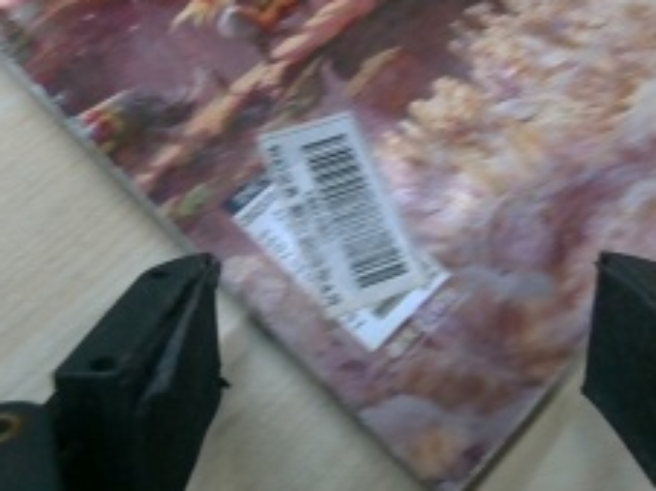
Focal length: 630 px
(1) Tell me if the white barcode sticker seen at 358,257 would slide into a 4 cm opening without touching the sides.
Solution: yes
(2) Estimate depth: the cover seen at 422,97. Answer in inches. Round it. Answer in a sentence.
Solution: In this image, the depth of the cover seen at 422,97 is roughly 5 in.
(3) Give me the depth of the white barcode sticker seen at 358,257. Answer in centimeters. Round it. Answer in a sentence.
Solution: The white barcode sticker seen at 358,257 appears at a camera distance of 11 cm.
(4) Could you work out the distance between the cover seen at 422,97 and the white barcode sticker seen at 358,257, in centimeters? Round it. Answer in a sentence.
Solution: Measured in 3D, the distance from the cover seen at 422,97 to the white barcode sticker seen at 358,257 is 4 cm.
